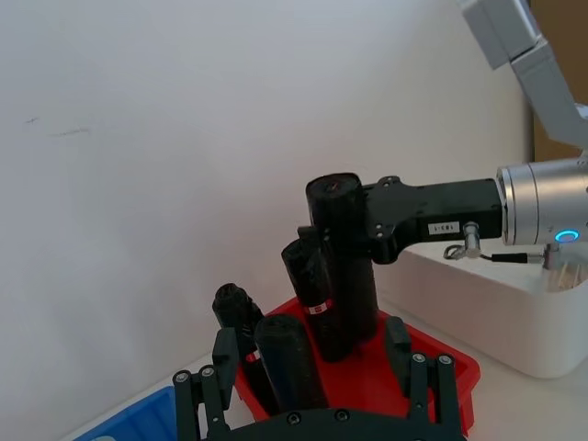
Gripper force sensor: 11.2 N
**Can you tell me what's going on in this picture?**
A robot arm's gripper holds a dark cylindrical object over a red container with other dark cylinders in it, while another black gripper shows at the bottom edge.

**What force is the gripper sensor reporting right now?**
11.2 N

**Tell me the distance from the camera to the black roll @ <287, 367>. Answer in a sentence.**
The black roll @ <287, 367> has a depth from the camera of 27.7 cm.

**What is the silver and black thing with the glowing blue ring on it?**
It's a robot arm with a black gripper.

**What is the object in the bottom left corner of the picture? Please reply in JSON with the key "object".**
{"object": "blue container"}

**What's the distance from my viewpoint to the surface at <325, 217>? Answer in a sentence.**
Relative to the camera, the surface at <325, 217> sits at a depth of 26.2 cm.

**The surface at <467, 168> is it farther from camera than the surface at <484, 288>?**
yes

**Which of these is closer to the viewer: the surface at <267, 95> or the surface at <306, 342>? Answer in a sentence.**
In this photo, of the surface at <267, 95> and the surface at <306, 342>, the one closer to the camera is the surface at <306, 342>.

